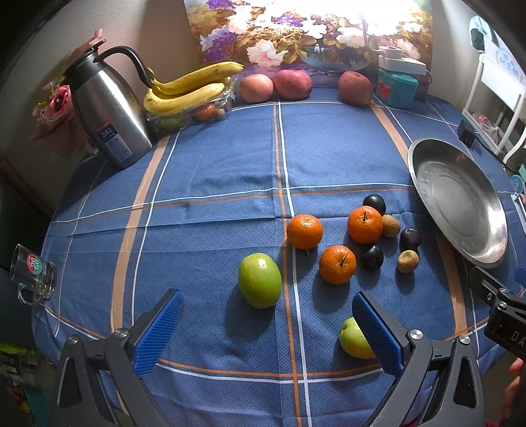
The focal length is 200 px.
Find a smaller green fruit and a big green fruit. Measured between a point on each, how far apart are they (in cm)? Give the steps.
Smaller green fruit: at (353, 340), depth ≈ 13.9 cm
Big green fruit: at (259, 280), depth ≈ 16.7 cm
Offset in the image plane ≈ 9.2 cm
Depth offset = 16.7 - 13.9 = 2.8 cm
Straight-line distance = sqrt(offset in the image plane^2 + depth offset^2) = sqrt(9.2^2 + 2.8^2) = 9.6 cm
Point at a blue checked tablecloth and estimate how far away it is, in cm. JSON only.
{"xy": [214, 183], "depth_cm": 26.6}
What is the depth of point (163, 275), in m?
0.216
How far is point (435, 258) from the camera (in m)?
0.181
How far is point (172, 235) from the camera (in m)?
0.239
